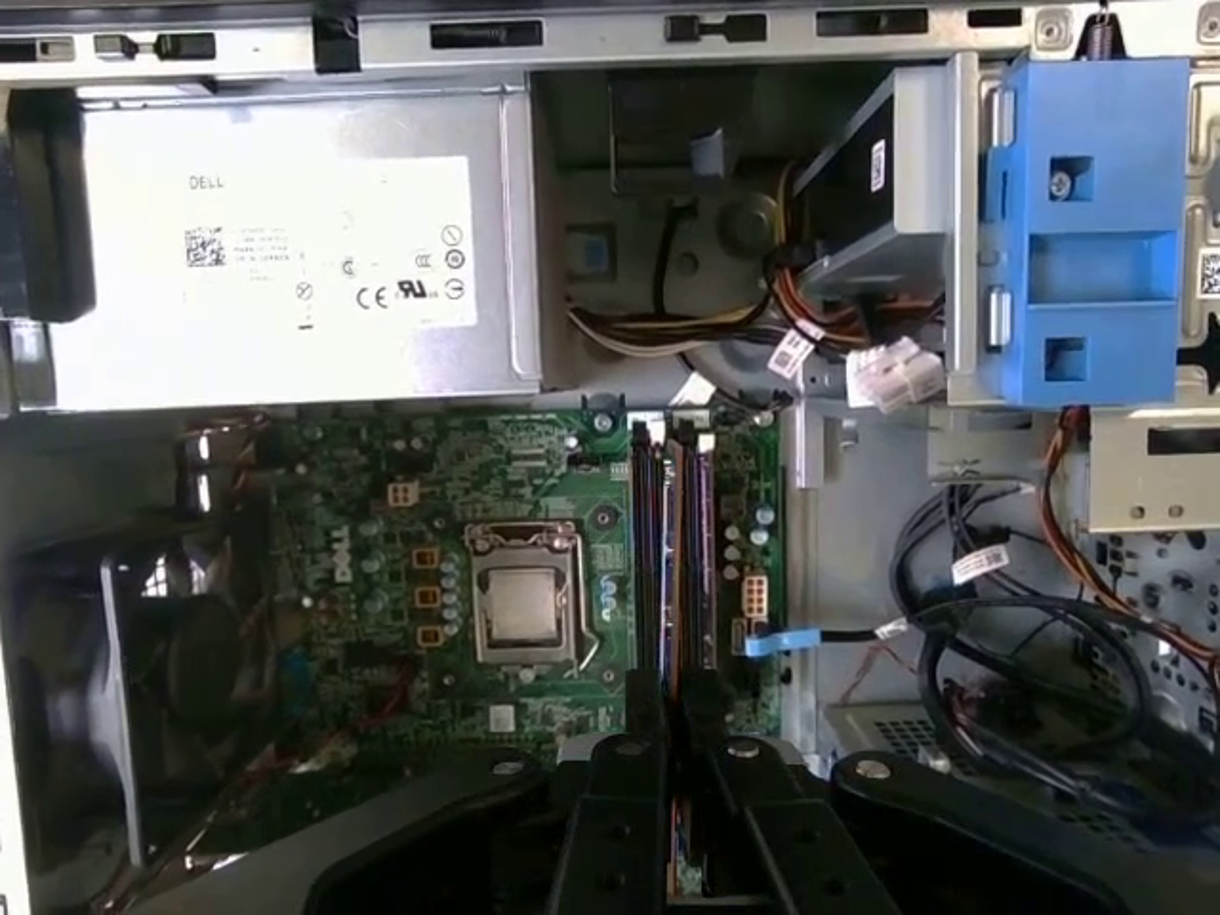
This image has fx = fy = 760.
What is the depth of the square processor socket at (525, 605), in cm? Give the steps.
True span ≈ 6.5 cm
Opposite edges: (522, 523), (528, 664)
Span in pixels = √((528 − 522)² + (664 − 523)²) = 141 px
Distance = focal length × true span / span in pixels = 760 × 6.5 / 141 = 35.0 cm
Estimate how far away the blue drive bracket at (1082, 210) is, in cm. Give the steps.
True span ≈ 8.0 cm
Opposite edges: (1076, 403), (1088, 62)
Span in pixels = √((1088 − 1076)² + (403 − 62)²) = 341 px
Distance = focal length × true span / span in pixels = 760 × 8.0 / 341 = 17.8 cm
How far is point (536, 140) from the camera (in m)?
0.196
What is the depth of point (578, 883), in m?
0.078
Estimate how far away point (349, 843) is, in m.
0.088
